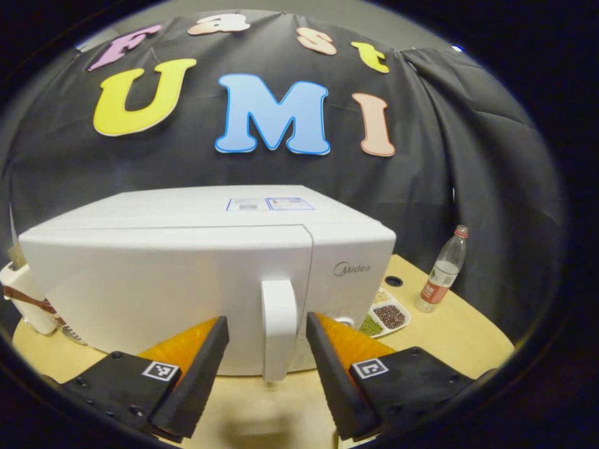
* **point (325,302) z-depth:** 14.6 cm.
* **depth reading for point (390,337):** 30.7 cm.
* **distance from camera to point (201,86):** 39.4 cm.
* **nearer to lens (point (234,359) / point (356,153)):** Point (234,359).
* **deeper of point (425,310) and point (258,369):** Point (425,310).
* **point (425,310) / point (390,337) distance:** 13.4 cm.
